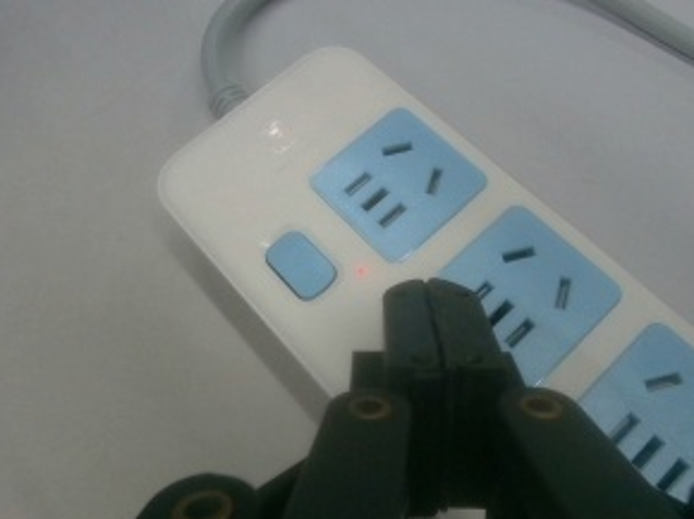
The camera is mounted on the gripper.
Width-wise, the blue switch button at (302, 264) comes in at 0.01 m.
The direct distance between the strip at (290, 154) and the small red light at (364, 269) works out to 0.04 m.
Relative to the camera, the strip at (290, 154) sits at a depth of 0.14 m.
